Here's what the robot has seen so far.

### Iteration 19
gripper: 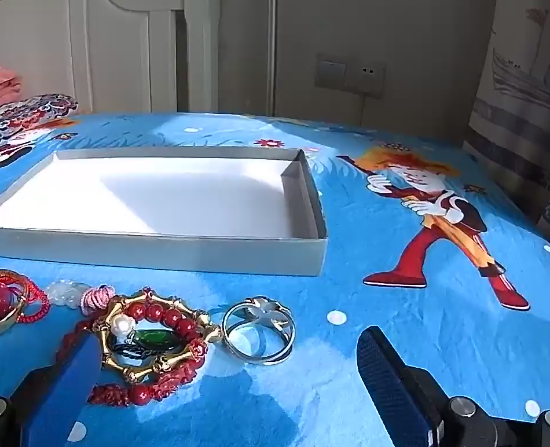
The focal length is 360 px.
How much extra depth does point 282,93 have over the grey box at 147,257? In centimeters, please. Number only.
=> 66.3
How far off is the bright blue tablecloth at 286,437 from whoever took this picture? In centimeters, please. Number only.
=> 14.9

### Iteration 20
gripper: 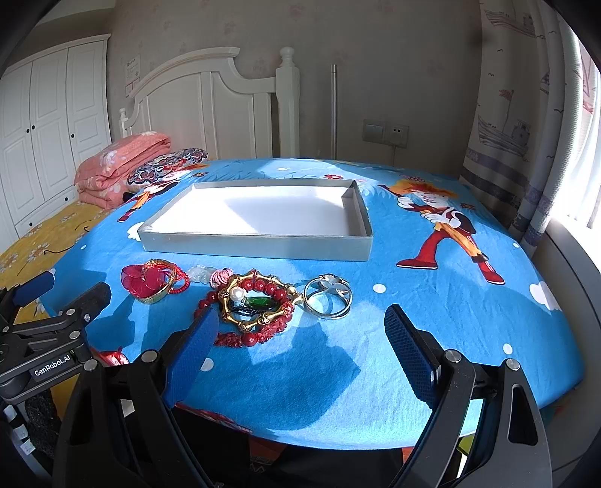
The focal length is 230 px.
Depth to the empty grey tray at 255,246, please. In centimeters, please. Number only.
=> 24.3
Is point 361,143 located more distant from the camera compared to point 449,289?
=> Yes
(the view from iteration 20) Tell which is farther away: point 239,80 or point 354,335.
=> point 239,80
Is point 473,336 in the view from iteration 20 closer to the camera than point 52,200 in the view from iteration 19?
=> Yes

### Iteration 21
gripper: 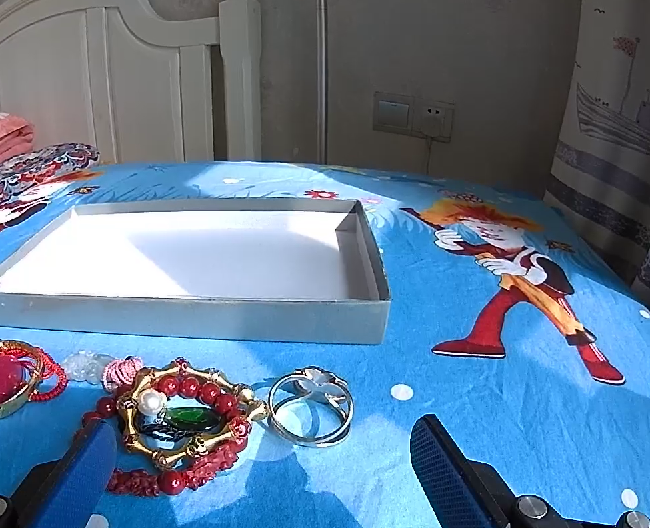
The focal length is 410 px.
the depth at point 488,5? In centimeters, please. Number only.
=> 69.2
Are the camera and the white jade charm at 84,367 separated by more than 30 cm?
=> No
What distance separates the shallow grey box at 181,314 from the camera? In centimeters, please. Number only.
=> 23.1
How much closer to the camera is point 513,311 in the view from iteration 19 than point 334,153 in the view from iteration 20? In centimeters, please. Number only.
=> 57.8
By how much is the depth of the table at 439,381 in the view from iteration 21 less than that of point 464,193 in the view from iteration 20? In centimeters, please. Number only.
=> 21.5
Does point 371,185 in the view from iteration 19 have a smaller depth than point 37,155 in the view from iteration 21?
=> Yes
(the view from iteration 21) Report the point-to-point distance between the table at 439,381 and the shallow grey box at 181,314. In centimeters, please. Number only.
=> 15.6
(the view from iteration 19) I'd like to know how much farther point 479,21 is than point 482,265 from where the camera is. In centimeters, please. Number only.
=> 37.8
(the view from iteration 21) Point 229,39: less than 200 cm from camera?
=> Yes
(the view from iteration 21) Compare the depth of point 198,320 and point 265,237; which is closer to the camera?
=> point 198,320
